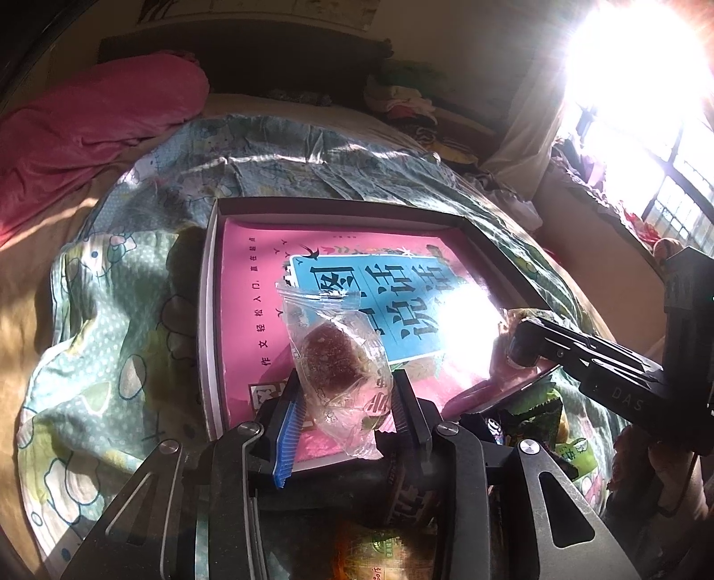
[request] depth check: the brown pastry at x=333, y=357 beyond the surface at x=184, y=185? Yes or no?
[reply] no
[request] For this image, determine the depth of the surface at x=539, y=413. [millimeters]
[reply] 159 millimeters
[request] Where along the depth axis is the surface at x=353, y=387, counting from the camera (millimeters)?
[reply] 109 millimeters
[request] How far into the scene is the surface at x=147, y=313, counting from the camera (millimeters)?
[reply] 151 millimeters
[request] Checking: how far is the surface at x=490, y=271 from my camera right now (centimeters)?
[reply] 29.8 centimeters
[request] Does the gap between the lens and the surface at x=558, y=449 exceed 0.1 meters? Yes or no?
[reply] yes
